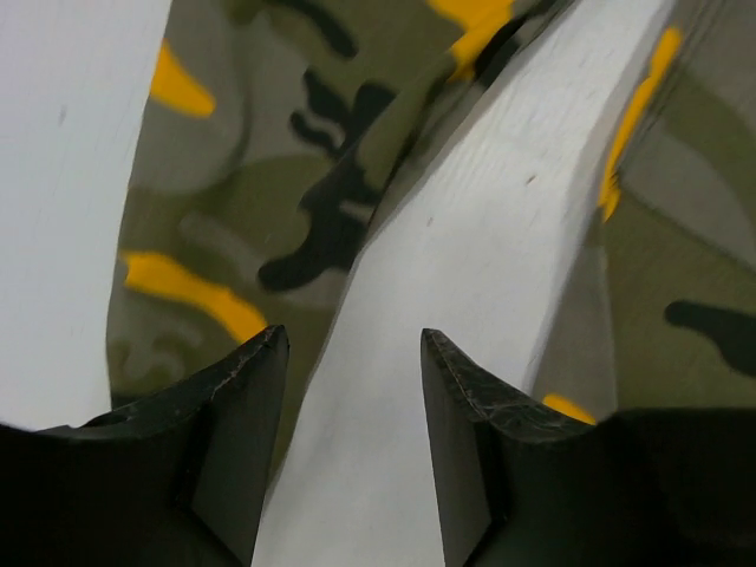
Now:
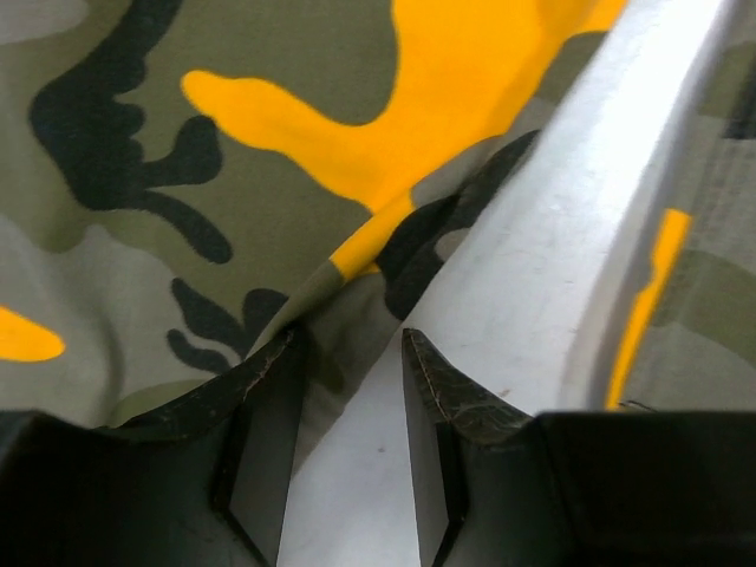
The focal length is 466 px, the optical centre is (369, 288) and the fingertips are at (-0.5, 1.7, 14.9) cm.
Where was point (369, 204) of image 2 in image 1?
[468, 19]
